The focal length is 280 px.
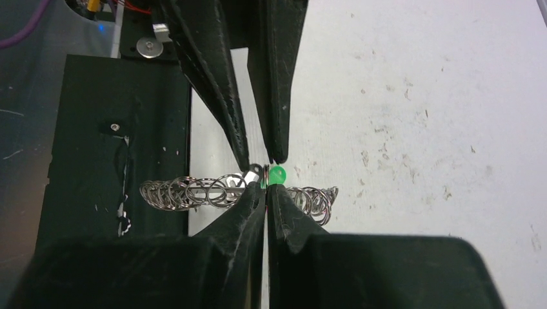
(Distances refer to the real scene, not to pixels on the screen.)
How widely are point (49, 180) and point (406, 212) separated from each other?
0.413 meters

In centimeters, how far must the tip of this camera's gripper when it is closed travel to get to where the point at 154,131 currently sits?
21.5

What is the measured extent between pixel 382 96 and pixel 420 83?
83 millimetres

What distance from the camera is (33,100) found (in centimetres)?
29.4

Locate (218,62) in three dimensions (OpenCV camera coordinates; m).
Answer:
(-0.023, -0.039, 0.119)

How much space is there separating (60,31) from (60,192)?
19.1 cm

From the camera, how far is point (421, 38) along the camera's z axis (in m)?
0.470

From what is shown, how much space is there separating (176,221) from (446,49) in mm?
509

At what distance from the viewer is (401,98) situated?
1.383 ft

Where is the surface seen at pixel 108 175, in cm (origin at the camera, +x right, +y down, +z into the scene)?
(-17.0, 2.3, 29.1)

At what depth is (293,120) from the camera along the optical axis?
14.37 inches

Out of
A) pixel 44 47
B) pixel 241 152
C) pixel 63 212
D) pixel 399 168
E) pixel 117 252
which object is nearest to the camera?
pixel 117 252

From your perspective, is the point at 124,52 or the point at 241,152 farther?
the point at 124,52

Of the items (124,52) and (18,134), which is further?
(124,52)

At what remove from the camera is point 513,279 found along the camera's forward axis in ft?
1.249

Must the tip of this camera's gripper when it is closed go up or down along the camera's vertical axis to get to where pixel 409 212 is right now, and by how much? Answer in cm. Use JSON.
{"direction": "down", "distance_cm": 6.0}

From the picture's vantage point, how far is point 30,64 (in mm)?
303

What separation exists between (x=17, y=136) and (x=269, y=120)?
29.5 centimetres

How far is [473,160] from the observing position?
423 millimetres

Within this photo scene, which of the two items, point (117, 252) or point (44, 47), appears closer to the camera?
point (117, 252)

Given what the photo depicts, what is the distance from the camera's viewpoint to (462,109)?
0.448 m

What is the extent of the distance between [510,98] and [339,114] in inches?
13.50

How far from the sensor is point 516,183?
17.03 inches

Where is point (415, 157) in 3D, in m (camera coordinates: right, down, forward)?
(0.204, 0.005, 0.397)

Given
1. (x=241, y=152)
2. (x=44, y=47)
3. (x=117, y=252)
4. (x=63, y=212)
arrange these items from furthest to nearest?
(x=44, y=47) > (x=63, y=212) > (x=241, y=152) > (x=117, y=252)

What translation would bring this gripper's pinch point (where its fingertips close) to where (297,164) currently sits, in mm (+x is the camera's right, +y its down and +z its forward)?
(35, -5, 199)

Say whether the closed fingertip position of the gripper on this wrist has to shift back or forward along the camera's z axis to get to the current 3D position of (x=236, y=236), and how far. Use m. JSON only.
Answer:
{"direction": "back", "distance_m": 0.073}
